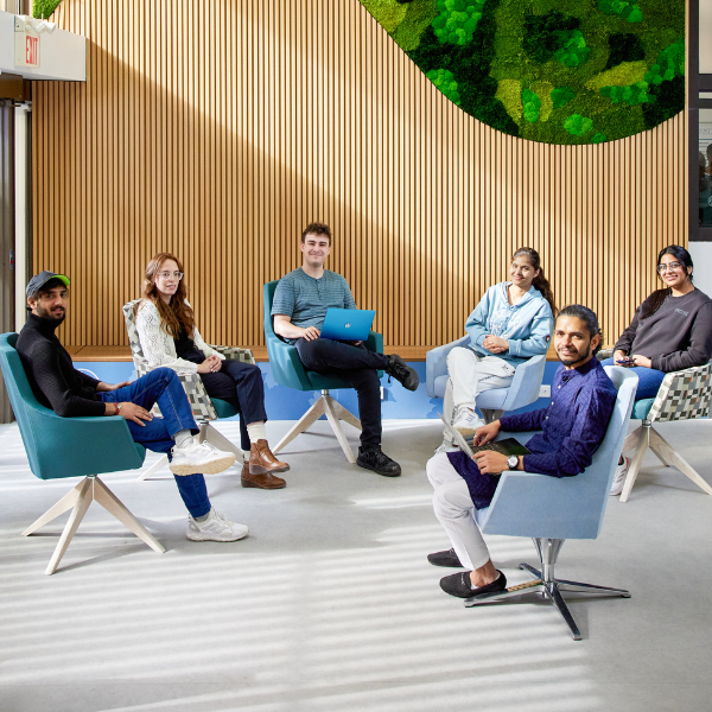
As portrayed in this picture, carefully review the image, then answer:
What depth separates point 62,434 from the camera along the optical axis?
3.00 m

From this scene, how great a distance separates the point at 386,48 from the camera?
6.40 meters

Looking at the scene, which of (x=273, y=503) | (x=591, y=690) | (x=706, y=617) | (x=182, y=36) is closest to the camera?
(x=591, y=690)

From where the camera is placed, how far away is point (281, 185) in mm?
6441

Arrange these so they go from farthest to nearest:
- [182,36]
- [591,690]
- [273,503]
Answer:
[182,36], [273,503], [591,690]

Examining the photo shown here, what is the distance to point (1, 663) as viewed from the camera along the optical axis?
2.30 meters

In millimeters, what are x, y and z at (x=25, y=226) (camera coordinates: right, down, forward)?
(-2667, -1049, 6000)

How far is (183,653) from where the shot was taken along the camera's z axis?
2.38m

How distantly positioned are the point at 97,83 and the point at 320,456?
3.82 meters

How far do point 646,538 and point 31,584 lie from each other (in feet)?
8.69

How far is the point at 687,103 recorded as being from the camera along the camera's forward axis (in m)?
5.90

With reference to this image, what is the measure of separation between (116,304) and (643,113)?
487 centimetres

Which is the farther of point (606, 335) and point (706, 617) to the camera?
point (606, 335)

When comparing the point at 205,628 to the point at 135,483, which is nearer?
the point at 205,628

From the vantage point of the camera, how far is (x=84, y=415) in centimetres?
304

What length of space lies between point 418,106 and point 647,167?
6.82 feet

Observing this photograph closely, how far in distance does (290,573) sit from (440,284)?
4.00 metres

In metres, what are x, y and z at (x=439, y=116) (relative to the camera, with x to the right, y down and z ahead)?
(0.73, -2.07, 6.45)

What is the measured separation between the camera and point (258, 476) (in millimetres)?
4223

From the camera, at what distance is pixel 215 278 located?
648 centimetres

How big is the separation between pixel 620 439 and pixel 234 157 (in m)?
4.83

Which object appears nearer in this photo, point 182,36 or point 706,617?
point 706,617

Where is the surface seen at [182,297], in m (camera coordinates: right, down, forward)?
(-1.03, -0.35, 4.42)
